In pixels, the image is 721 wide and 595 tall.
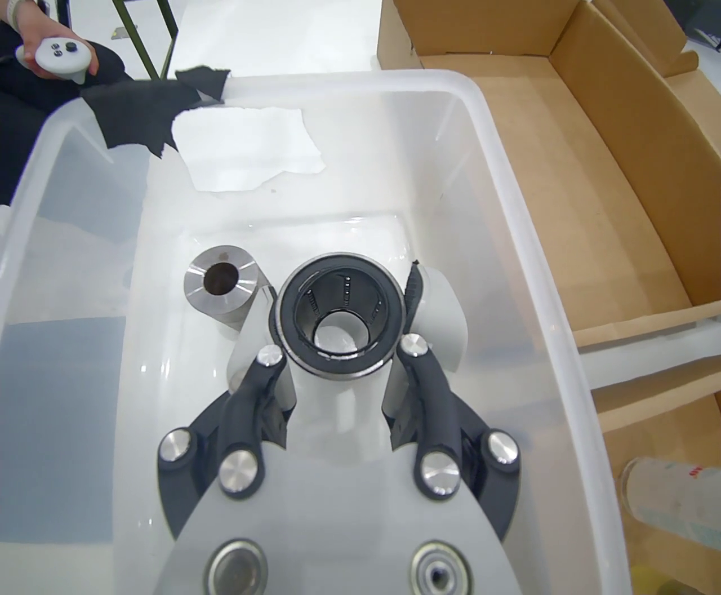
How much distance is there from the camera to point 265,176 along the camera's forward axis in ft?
0.534

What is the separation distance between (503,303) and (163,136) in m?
0.175

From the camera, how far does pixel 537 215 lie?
0.679 ft

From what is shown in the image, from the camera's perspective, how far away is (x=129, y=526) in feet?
0.456

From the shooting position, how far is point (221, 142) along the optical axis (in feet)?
0.451

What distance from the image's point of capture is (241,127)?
13.1 cm

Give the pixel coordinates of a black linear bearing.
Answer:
(339, 299)

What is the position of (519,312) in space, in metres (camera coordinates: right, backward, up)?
(0.059, -0.092, -0.009)

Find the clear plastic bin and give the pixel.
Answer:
[507, 186]

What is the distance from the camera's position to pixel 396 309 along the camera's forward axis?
0.348ft

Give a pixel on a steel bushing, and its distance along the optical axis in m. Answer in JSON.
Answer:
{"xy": [219, 285], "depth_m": 0.141}

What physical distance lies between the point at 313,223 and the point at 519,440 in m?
0.178

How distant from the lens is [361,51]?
281 mm

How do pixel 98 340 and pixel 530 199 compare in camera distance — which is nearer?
pixel 98 340

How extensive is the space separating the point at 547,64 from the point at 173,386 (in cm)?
47.1

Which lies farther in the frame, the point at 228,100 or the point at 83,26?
the point at 83,26

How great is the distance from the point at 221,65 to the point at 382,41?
0.553ft

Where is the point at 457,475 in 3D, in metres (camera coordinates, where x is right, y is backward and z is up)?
(0.023, -0.055, -0.040)

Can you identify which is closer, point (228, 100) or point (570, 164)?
point (228, 100)

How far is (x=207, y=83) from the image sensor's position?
0.112 meters
